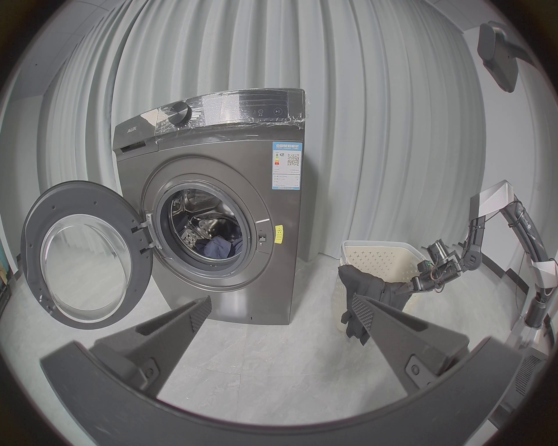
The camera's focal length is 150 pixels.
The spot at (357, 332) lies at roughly 0.40 m from the camera.
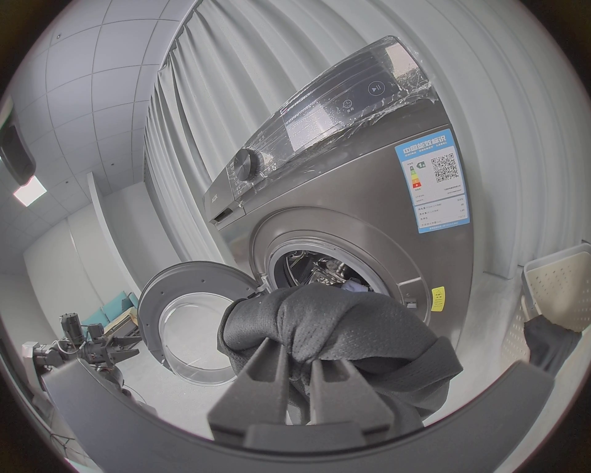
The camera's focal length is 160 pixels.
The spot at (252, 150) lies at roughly 0.26 m from the camera.
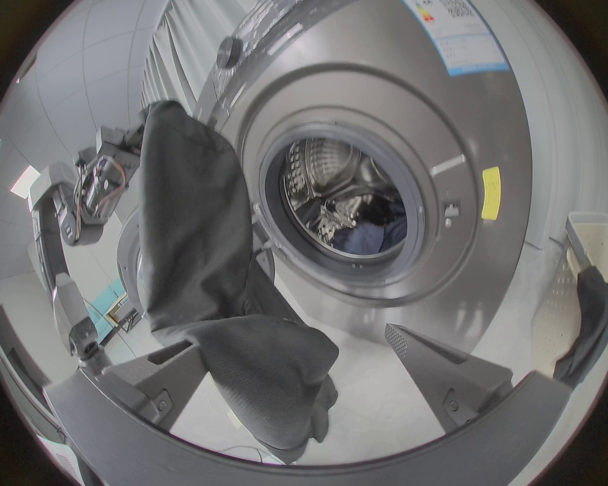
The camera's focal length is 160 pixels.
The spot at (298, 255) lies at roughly 0.41 m from the camera.
